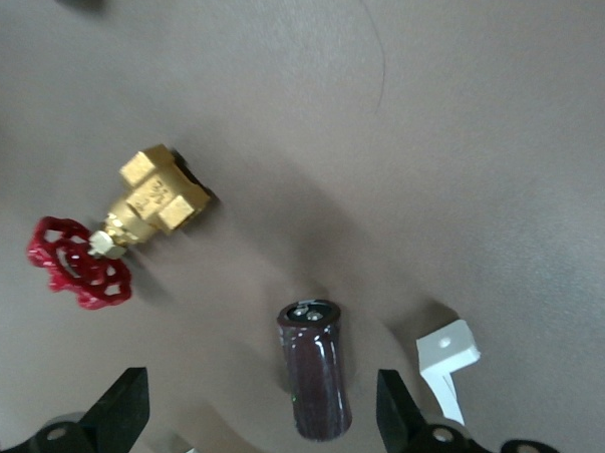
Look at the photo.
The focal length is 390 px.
How far from the camera would you say the red handwheel is?
Approx. 17.5 cm

How far does the hand have to reach forward to get level with the electrolytic capacitor?
Approx. 1.2 cm

sideways and vertical correction to aim the gripper at the electrolytic capacitor?
2.3 cm to the right, 0.3 cm up

Are the gripper and the red handwheel aligned to within 4 cm?
No

